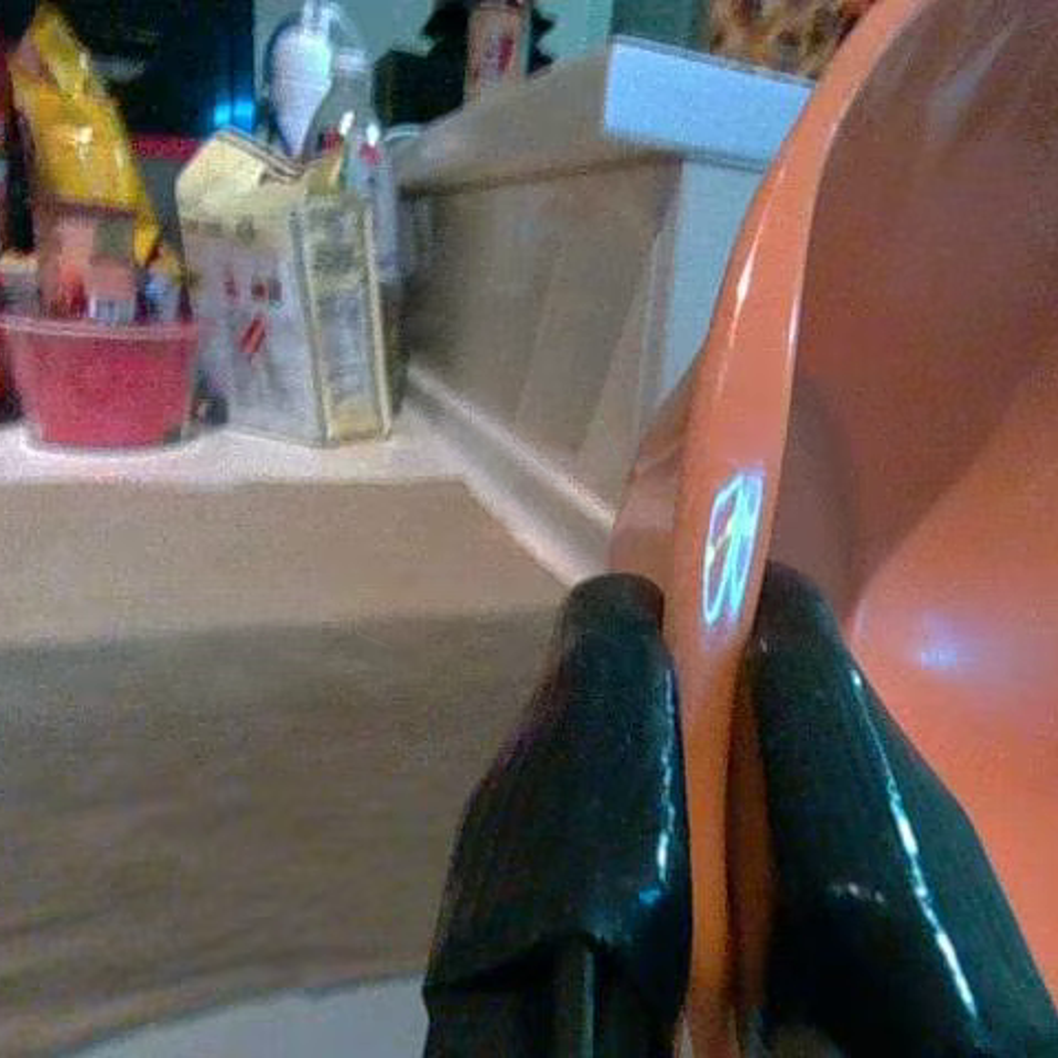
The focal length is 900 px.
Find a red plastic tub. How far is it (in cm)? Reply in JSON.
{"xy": [98, 384], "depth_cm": 59.9}
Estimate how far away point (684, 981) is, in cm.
5.9
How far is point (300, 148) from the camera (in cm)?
74.8
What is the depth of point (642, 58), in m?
0.361
